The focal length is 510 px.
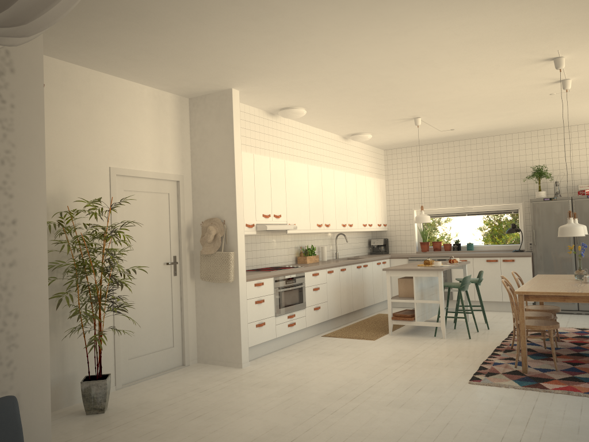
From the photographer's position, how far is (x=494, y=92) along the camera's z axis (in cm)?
593

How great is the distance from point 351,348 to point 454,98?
3.21 m

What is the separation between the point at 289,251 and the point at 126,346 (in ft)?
9.77

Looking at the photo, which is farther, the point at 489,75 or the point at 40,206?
the point at 489,75

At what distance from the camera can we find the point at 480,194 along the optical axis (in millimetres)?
8778

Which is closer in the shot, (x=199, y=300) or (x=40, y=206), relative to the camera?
(x=40, y=206)

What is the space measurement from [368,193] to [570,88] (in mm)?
3967

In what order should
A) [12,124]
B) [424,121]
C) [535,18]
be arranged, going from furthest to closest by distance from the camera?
[424,121], [535,18], [12,124]

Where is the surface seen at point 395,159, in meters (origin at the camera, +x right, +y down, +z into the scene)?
(1.90, -1.09, 9.59)

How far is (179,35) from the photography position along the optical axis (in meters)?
3.92

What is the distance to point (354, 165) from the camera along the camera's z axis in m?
8.52

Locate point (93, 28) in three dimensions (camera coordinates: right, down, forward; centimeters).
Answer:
(-147, -138, 372)

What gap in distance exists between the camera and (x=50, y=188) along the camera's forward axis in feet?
13.7

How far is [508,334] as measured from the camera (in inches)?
250

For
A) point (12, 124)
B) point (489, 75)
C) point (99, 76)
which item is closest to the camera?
point (12, 124)

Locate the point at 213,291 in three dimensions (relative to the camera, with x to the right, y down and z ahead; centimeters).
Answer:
(-86, 79, 543)

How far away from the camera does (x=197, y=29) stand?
382cm

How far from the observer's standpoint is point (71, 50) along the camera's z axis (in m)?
4.12

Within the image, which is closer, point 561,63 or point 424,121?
point 561,63

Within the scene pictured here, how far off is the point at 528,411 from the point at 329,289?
3.59m

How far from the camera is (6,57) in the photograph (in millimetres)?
2155

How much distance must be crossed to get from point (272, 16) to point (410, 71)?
1.89 metres

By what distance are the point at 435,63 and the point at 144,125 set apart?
2.89m
